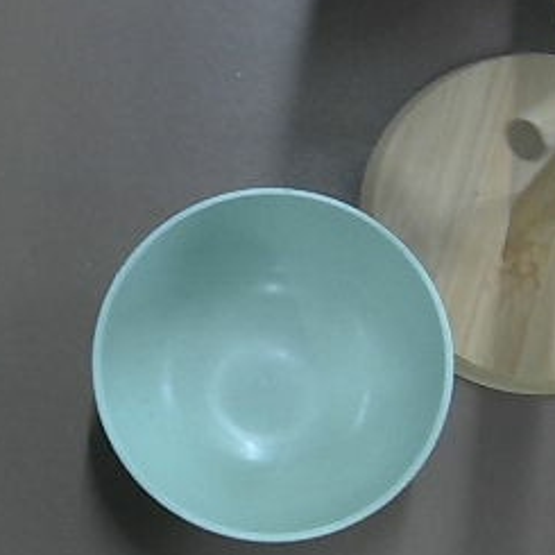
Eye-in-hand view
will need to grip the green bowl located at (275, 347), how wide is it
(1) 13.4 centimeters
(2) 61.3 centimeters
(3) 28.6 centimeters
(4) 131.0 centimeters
1
